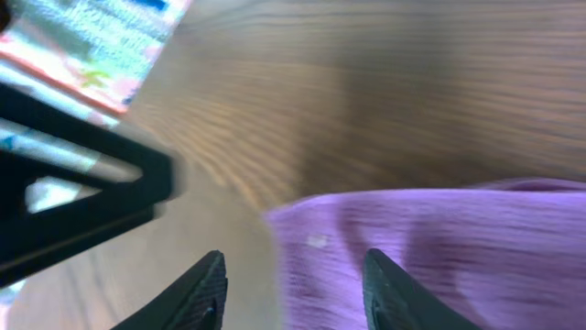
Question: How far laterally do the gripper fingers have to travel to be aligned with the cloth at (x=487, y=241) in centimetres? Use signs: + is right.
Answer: 8.3

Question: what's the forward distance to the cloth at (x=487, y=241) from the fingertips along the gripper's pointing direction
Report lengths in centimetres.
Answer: 2.8

